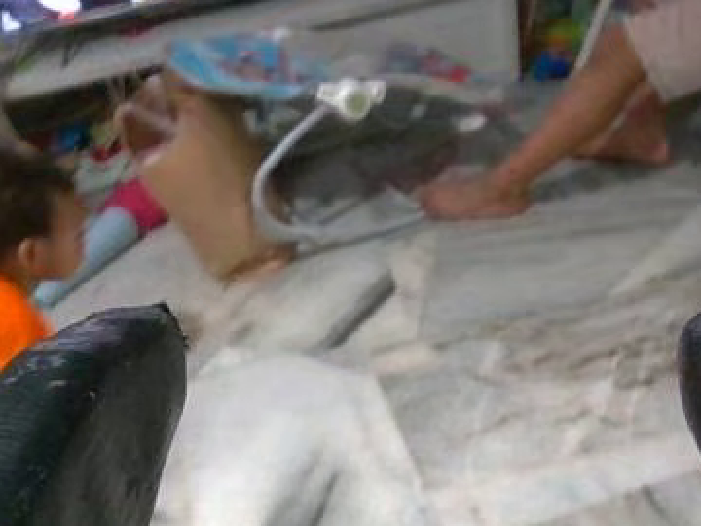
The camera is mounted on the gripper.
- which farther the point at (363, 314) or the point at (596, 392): The point at (363, 314)
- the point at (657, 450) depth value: 103.7 cm
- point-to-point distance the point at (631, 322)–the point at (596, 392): 16.9 cm
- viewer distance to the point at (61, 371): 7.5 cm
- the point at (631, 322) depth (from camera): 124.7 cm
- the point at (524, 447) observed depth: 108.2 cm
